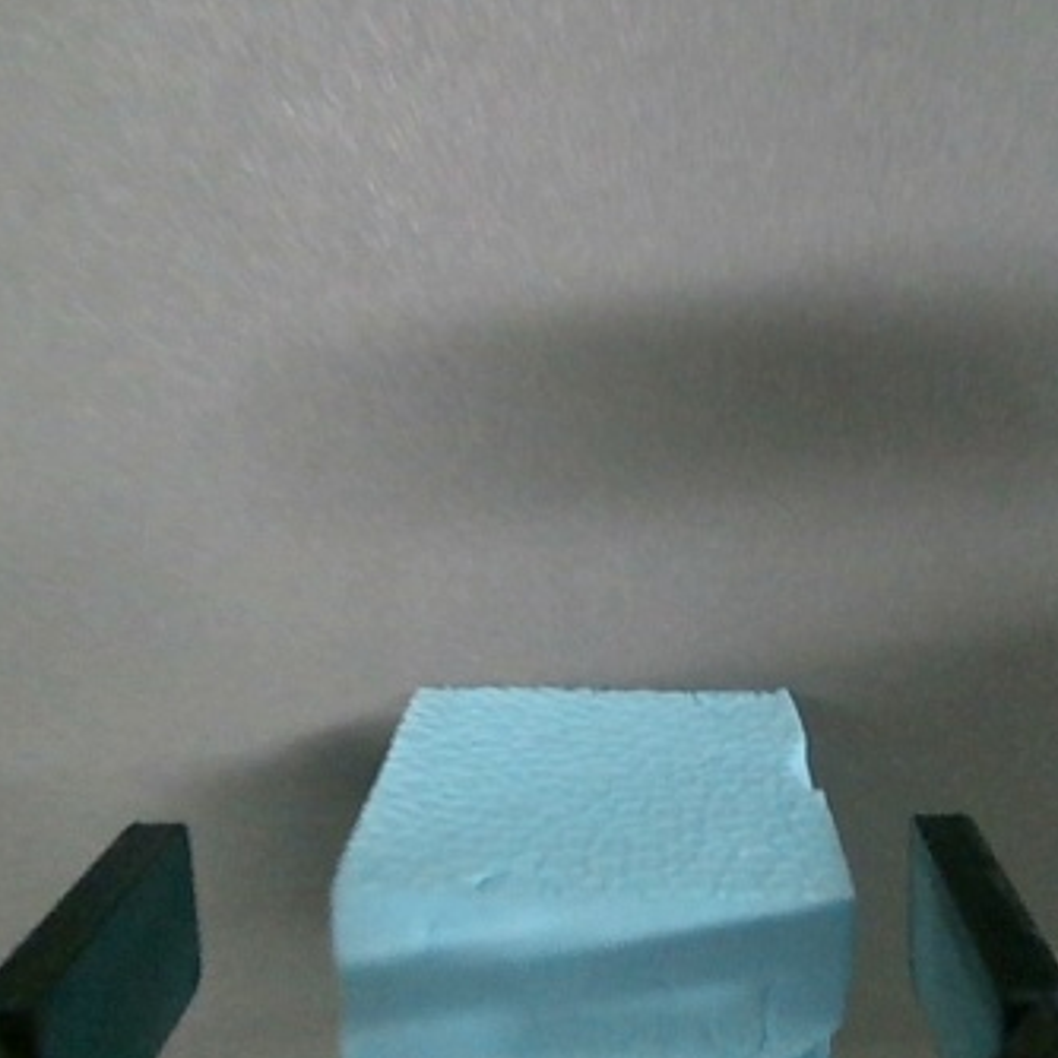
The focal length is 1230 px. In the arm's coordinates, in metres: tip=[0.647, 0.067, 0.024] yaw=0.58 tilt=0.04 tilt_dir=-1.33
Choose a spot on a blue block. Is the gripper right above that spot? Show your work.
Blue block: pixel (593, 882)
Going straight down, the gripper lands at: (556, 899)
Offset right in the image: about 0.006 m
Offset up in the image: about 0.015 m
Image right, in the arm's axes = (cos(yaw), sin(yaw)) = (cos(0.58), sin(0.58)) = (0.836, 0.548)
Image up, in the arm's axes = (-sin(yaw), cos(yaw)) = (-0.548, 0.836)
Move = offset right * image right + offset up * image up = 0.006 * (0.836, 0.548) + 0.015 * (-0.548, 0.836) = (-0.003, 0.016) m
Target = tip + move = (0.647, 0.067) + (-0.003, 0.016) = (0.644, 0.083) m
Length of the move = sqrt((-0.003)^2 + 0.016^2) = 0.016 m
Lined up (within 0.02 m)? 0.016 < 0.02, so yes
